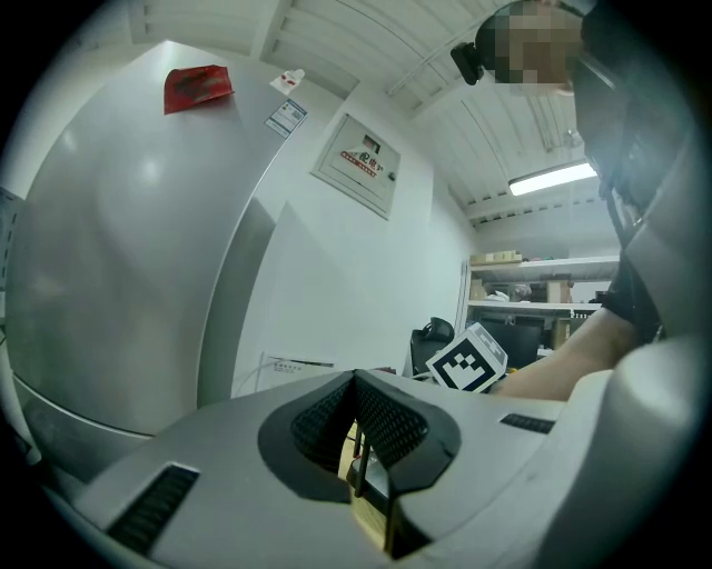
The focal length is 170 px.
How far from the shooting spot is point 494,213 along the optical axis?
184.4 centimetres

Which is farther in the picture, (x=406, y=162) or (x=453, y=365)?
(x=406, y=162)

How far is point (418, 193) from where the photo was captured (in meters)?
1.076

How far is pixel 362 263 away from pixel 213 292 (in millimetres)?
635

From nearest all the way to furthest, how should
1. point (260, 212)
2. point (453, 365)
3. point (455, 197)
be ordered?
point (453, 365) → point (260, 212) → point (455, 197)

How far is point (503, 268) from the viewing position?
4.904 ft

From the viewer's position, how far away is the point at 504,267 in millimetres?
1483

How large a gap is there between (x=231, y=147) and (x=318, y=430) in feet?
1.456

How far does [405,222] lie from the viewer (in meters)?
0.981

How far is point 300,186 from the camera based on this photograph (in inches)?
25.20

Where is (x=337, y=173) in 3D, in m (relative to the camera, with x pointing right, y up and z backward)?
(-0.086, 0.542, -0.729)

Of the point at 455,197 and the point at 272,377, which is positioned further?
the point at 455,197

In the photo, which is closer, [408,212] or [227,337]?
[227,337]

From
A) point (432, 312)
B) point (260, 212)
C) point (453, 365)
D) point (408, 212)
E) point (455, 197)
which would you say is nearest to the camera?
point (453, 365)

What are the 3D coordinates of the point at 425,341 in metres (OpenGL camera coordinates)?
(0.480, -0.391, -1.064)

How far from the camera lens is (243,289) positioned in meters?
0.667

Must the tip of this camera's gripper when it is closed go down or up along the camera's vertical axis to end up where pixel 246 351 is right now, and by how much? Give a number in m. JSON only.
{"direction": "down", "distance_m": 0.191}

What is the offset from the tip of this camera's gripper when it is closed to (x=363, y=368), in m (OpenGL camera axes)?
(0.033, -0.373, -0.688)

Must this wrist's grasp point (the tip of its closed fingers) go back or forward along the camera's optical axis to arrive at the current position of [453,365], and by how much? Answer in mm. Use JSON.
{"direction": "forward", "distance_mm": 51}

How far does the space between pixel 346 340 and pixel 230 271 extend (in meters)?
0.610

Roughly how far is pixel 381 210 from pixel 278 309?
715mm

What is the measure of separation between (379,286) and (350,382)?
2.546 ft

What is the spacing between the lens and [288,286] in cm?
61.9

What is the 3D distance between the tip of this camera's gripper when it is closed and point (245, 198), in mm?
352

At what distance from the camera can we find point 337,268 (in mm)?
733

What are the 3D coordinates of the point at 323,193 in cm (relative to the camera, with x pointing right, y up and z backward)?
(-14.4, 41.1, -69.6)

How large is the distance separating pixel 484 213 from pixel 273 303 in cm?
275.0
